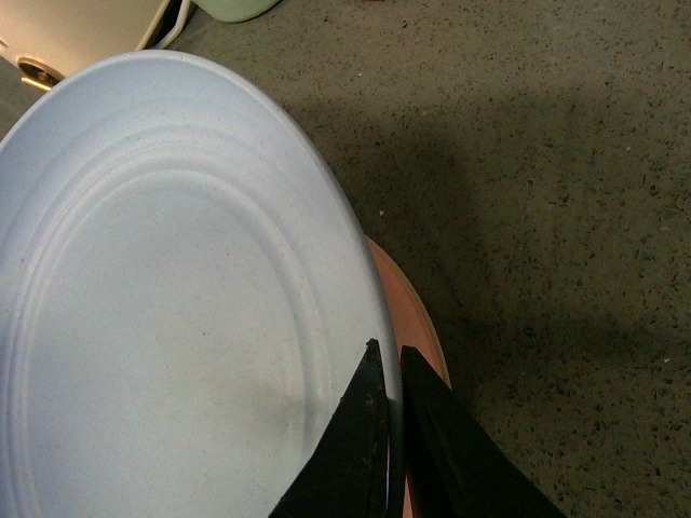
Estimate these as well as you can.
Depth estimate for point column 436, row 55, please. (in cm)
24.7 centimeters.

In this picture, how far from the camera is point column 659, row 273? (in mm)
164 millimeters.

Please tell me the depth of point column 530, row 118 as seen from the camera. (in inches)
8.2 inches.

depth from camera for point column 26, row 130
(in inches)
6.3 inches.

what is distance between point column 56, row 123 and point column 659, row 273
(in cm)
23.5 centimeters.

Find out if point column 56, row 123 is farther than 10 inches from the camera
No.

